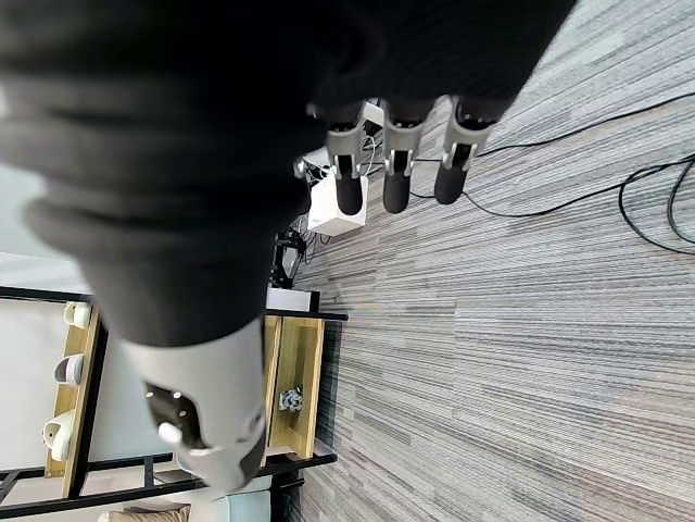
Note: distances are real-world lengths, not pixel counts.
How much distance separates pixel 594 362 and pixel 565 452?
17.3 centimetres

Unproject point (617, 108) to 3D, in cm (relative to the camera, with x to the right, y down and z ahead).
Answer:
(51.2, -30.9, 60.8)

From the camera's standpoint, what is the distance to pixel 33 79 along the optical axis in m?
0.043

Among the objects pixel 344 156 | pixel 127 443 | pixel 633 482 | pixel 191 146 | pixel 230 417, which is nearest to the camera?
pixel 191 146

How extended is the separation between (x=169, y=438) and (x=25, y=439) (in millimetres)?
1419

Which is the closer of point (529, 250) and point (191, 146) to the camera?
point (191, 146)

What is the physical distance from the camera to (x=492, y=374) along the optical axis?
761 millimetres

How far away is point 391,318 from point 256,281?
1.038m

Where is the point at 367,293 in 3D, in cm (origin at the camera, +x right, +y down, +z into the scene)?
(12.5, 4.8, 121.2)

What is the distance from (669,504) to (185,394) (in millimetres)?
728

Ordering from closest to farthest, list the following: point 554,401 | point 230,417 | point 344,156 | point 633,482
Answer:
point 230,417, point 344,156, point 633,482, point 554,401

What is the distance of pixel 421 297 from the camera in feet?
3.214

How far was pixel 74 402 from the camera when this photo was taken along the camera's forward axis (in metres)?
1.079

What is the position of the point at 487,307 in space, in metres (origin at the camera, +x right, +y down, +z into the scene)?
(0.359, 0.064, 0.794)

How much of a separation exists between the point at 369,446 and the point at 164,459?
705 mm

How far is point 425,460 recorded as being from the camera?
89.5cm

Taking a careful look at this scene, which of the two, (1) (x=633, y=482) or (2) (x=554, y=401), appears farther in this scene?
(2) (x=554, y=401)

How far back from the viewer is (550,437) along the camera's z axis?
644 mm

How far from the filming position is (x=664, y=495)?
1.603ft

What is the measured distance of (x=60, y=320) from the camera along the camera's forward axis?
44.26 inches

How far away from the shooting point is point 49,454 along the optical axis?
3.292 ft

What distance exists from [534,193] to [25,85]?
2.787 feet

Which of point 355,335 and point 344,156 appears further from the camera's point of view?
point 355,335
